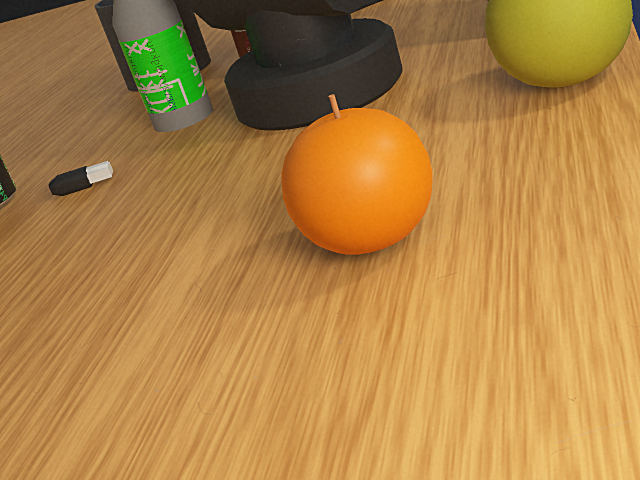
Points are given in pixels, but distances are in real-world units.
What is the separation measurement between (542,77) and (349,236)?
0.178m

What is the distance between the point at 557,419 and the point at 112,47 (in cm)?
59.7

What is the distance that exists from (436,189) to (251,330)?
0.125 meters

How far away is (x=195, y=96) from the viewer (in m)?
0.625

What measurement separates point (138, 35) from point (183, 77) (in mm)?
43

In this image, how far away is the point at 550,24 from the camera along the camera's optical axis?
0.447 m

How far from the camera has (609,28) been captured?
0.450m

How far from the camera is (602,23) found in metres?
0.447

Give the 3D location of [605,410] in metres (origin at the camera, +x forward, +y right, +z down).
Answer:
(0.259, 0.086, 0.051)

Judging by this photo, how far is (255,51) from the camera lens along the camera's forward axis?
576 mm

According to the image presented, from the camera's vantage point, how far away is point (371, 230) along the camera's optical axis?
1.170ft

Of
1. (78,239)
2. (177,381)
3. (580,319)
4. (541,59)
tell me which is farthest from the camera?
(78,239)

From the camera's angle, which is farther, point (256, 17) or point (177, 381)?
point (256, 17)

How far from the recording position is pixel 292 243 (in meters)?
0.415

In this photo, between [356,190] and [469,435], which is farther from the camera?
[356,190]

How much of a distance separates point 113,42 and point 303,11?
0.271 metres

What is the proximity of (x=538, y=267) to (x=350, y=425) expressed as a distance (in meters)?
0.104

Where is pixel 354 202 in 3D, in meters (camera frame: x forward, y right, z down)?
(0.349, 0.014, -0.015)

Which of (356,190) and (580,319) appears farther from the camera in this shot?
(356,190)

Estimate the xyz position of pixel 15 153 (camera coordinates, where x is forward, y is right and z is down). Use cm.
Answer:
(69.8, -24.8, -7.0)

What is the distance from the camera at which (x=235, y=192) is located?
1.615 feet

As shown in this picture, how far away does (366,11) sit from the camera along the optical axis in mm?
779

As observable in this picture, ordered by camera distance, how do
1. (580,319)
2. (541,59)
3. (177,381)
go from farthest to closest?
1. (541,59)
2. (177,381)
3. (580,319)
